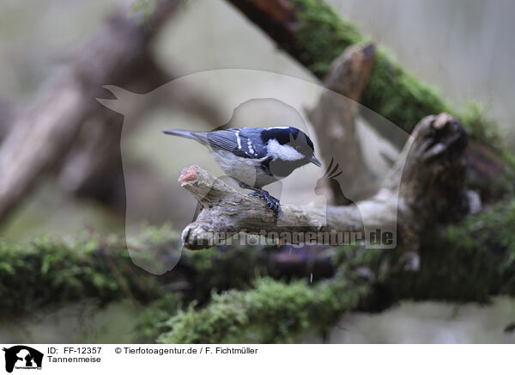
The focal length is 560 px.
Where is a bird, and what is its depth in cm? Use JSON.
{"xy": [257, 156], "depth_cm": 34.6}
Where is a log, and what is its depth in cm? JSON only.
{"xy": [390, 208], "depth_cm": 46.9}
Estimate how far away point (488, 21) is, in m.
0.609
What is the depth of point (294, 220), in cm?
37.1
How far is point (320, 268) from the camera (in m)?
0.551
